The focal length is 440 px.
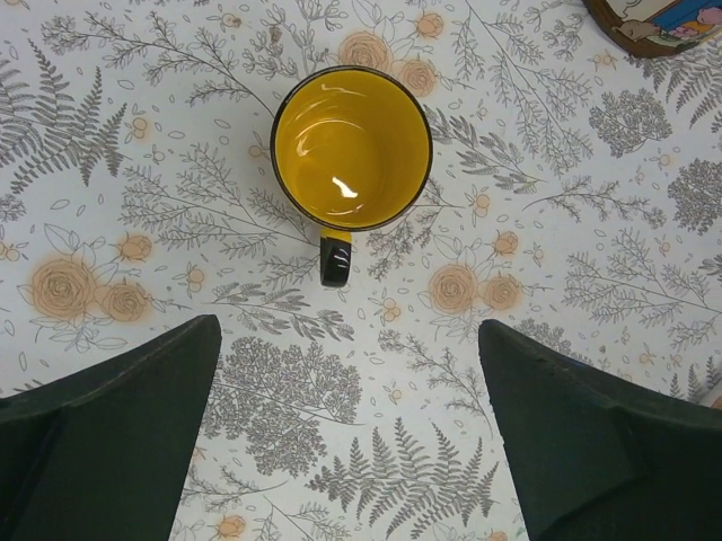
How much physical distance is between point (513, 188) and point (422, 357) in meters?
0.150

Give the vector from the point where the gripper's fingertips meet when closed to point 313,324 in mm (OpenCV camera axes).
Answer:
(-28, 19, 180)

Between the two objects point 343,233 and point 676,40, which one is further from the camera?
point 676,40

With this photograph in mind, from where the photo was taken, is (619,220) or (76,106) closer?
(76,106)

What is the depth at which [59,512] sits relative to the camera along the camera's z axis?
7.2 centimetres

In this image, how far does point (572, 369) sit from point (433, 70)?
0.286m

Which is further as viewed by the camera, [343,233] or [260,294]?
[260,294]

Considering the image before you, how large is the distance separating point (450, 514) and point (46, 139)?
41.1 centimetres

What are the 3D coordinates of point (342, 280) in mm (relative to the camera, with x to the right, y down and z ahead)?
(-6, 3, 257)

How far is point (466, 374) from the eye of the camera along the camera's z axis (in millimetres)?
352

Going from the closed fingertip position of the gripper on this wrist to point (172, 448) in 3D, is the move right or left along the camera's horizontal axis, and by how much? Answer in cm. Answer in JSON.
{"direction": "left", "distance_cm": 4.5}

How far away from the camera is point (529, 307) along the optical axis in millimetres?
355

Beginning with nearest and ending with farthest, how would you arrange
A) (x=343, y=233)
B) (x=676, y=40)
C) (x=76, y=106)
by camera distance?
(x=343, y=233), (x=76, y=106), (x=676, y=40)

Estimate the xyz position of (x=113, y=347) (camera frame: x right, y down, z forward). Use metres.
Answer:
(-0.168, 0.051, 0.309)

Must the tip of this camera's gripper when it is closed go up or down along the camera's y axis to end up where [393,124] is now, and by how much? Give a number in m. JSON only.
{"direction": "up", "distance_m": 0.110}

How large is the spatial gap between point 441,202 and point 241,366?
193 millimetres

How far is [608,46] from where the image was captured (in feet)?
1.132

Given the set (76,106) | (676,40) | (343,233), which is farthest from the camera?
(676,40)

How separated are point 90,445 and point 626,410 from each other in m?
0.093

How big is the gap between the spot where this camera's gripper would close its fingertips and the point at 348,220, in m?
0.171

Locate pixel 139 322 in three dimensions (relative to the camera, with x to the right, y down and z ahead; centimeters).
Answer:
(-15.0, 3.4, 31.0)

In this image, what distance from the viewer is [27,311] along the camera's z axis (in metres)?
0.298

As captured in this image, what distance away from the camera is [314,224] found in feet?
1.058

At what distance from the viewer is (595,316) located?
365 mm

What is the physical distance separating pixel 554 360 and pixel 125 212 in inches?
11.47

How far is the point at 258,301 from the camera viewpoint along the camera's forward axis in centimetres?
32.2

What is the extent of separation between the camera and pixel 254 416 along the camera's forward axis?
1.080 feet
